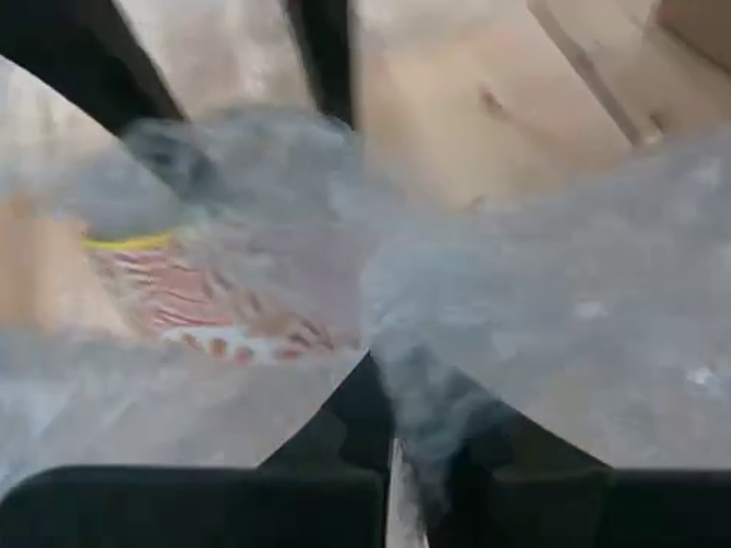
I need to know which is nearer the camera, the bubble wrap @ (414, 381) or point (670, 29).
Answer: The bubble wrap @ (414, 381).
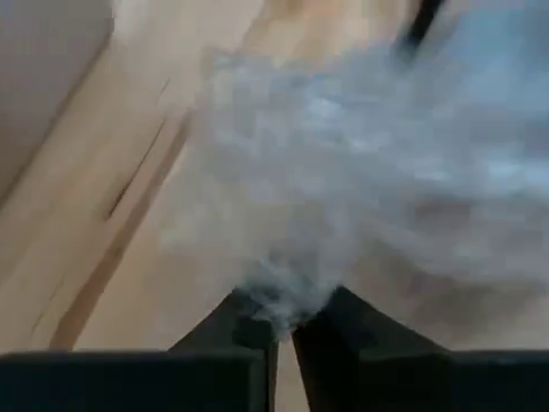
I need to know which is nearer the camera, point (175, 64) or point (80, 136).
Answer: Point (80, 136).
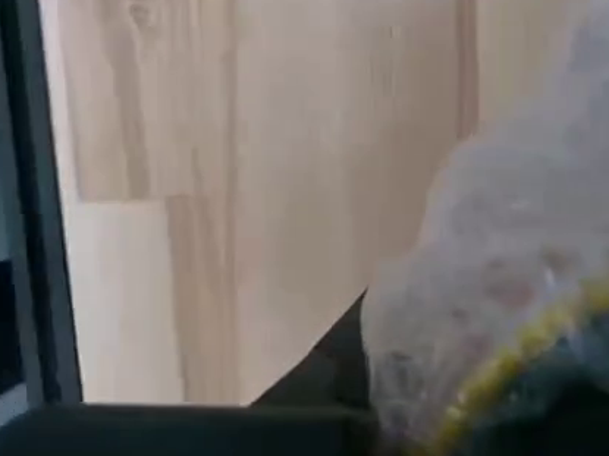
I need to know which is nearer the camera, point (40, 156) or point (599, 84).
Answer: Point (599, 84).
